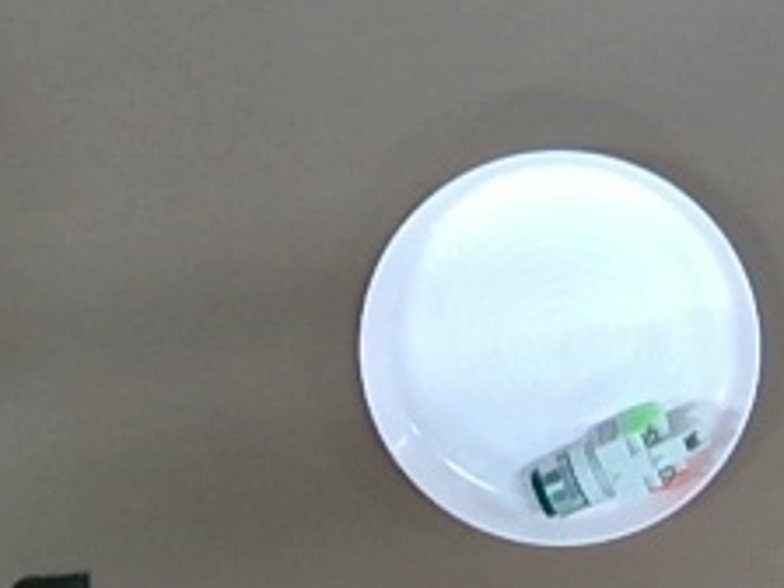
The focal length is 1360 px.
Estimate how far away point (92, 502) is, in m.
0.650
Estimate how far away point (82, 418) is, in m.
0.648
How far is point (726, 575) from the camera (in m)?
0.650
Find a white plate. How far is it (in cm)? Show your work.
Pixel: (554, 292)
Edges: (362, 348), (757, 348)
Apparent size = 757 − 362 = 395 px
Real size ≈ 18.3 cm
Distance from the camera = focal length × real size / apparent size = 1360 × 18.3 / 395 = 63.0 cm
